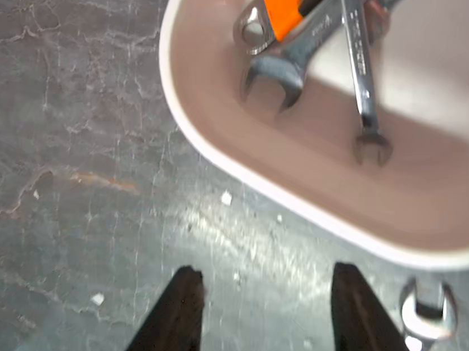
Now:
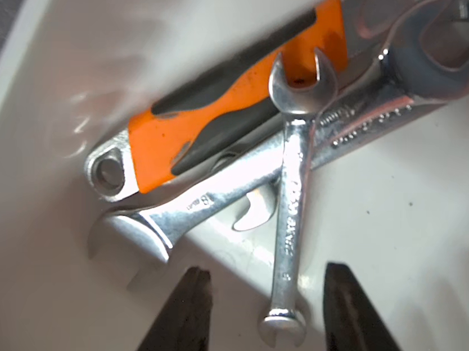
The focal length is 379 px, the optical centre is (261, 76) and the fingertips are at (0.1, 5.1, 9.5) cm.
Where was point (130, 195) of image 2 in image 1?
[268, 44]
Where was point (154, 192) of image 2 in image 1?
[287, 34]
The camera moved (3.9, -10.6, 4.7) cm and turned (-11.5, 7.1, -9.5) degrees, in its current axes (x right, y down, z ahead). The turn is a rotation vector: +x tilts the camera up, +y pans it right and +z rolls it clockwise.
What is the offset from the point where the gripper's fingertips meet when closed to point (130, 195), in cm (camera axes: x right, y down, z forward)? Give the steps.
Same point in image 1: (268, 44)
Lens distortion: small
Without the rotation = (268, 44) rotated by (11.5, -7.1, 9.5) degrees = (232, -37)
Disparity in y = -37 - 195 = -232 px
Pixels from centre = -37 - 76 = -113 px
Depth = (focal length · move down - pixels from centre · move ahead) / disparity = (379 · (-10.6) - (-113) · 4.7) / (-232) = (-4017.4 - (-531.1)) / (-232) = -3486.3 / (-232) = 15.0 cm
Right of the camera ≈ -5.2 cm
Down from the camera ≈ 4.4 cm
Offset = (right, down, depth) - fingertips = (-5.2, 4.4, 15.0) - (0.1, 5.1, 9.5) = (-5.3, -0.7, 5.5) cm
Is that point where the fingertips would close? no
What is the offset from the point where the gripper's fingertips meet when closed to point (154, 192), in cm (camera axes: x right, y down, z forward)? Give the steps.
Same point in image 1: (287, 34)
Lens distortion: small
Without the rotation = (287, 34) rotated by (11.5, -7.1, 9.5) degrees = (253, -44)
Disparity in y = -44 - 192 = -236 px
Pixels from centre = -44 - 76 = -120 px
Depth = (focal length · move down - pixels from centre · move ahead) / disparity = (379 · (-10.6) - (-120) · 4.7) / (-236) = (-4017.4 - (-564)) / (-236) = -3453.4 / (-236) = 14.6 cm
Right of the camera ≈ -4.1 cm
Down from the camera ≈ 4.2 cm
Offset = (right, down, depth) - fingertips = (-4.1, 4.2, 14.6) - (0.1, 5.1, 9.5) = (-4.2, -0.9, 5.1) cm
Is that point where the fingertips would close? no
